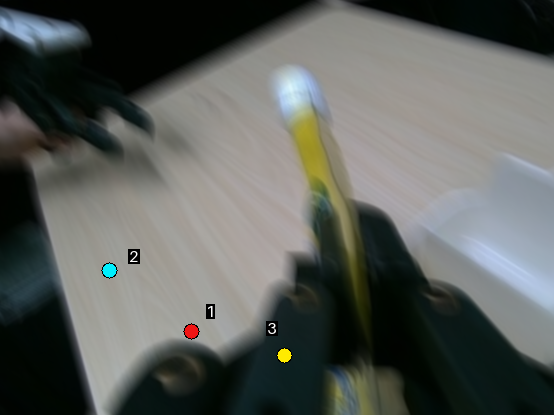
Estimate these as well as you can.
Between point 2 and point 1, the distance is 5.1 in.
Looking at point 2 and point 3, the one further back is point 2.
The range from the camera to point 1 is 12.6 in.
